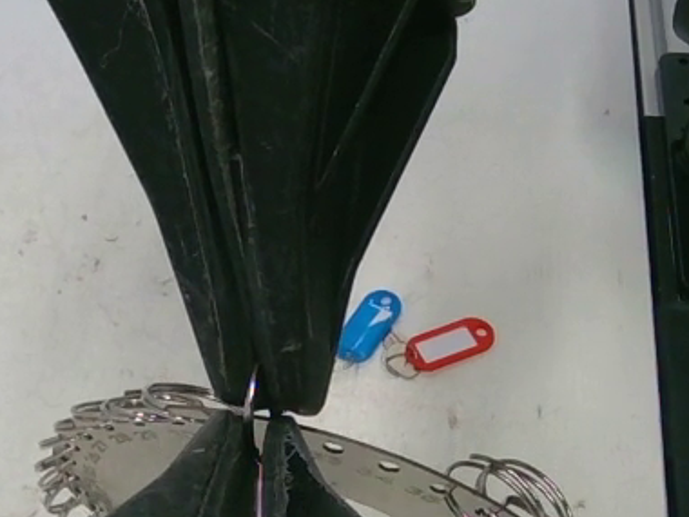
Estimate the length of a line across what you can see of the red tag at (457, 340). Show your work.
Physical size ≈ 4.9 cm
Edges: (406, 359), (491, 329)
Size in pixels = √((491 - 406)² + (359 - 329)²) = 90 px
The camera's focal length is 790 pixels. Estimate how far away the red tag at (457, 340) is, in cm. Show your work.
Depth = focal length × physical size / size in pixels = 790 × 4.9 / 90 = 43.0 cm
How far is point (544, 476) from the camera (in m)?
0.366
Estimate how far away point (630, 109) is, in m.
0.496
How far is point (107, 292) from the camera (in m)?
0.462
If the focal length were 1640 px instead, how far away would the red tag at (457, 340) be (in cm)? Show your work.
Depth = focal length × physical size / size in pixels = 1640 × 4.9 / 90 = 89.3 cm
